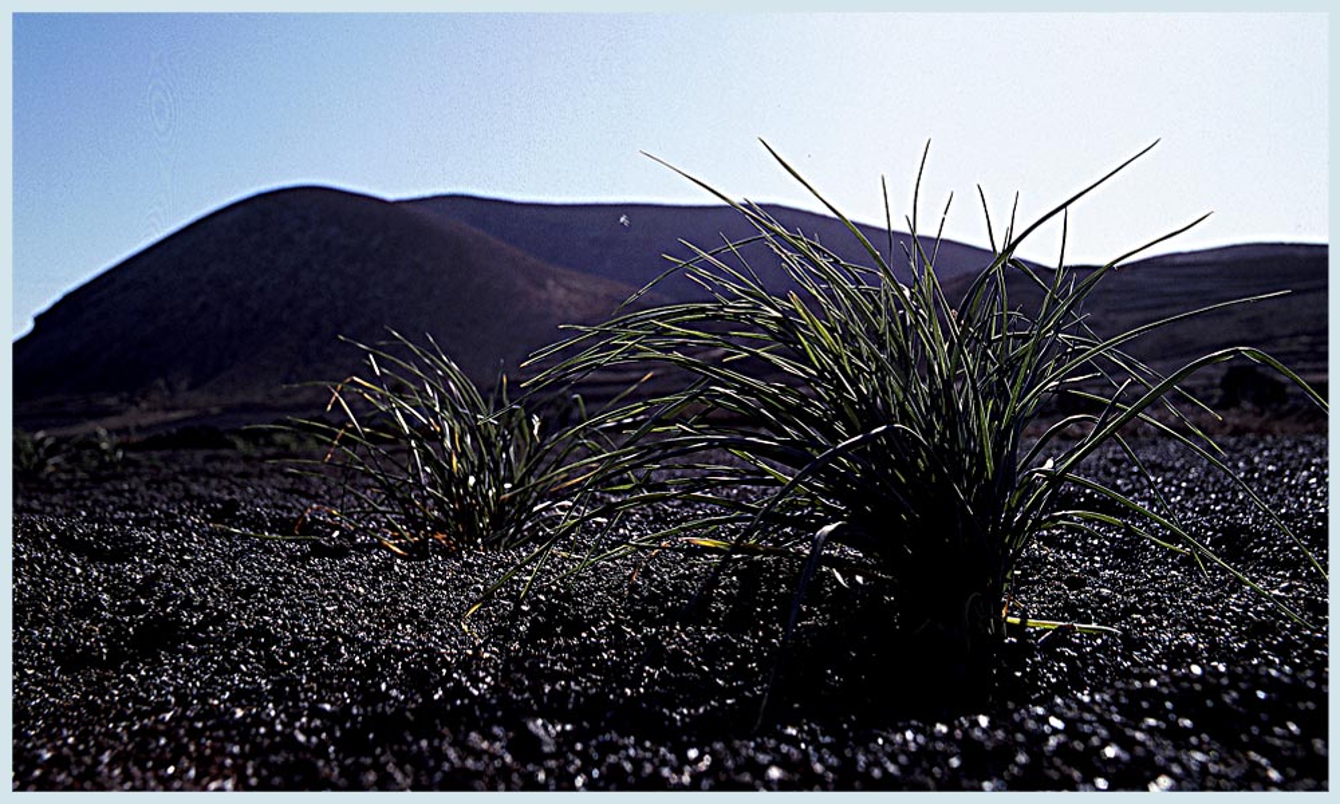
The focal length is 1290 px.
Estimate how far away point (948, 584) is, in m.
1.045
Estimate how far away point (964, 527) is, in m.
1.027
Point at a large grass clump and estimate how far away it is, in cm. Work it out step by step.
Location: (891, 420)
Endpoints: (543, 382), (1325, 404)
Apparent size = √((1325 - 543)² + (404 - 382)²) = 782 px
Actual size ≈ 65.0 cm
Distance from the camera = focal length × actual size / apparent size = 1290 × 65.0 / 782 = 107.2 cm
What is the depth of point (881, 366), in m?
1.040
